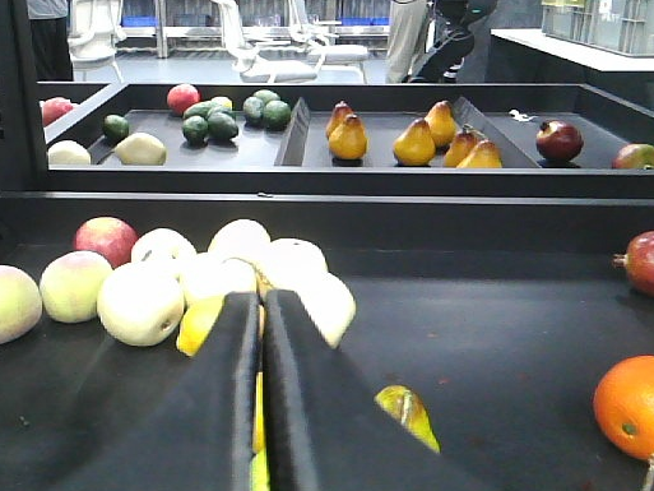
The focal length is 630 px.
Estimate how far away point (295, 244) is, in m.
0.712
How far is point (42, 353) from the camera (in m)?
0.635
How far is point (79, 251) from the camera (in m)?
0.718
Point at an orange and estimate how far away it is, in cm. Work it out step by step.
Location: (632, 406)
Edge pixels: (629, 357), (629, 454)
Apparent size = 454 - 357 = 97 px
Real size ≈ 7.3 cm
Depth = focal length × real size / apparent size = 630 × 7.3 / 97 = 47.4 cm
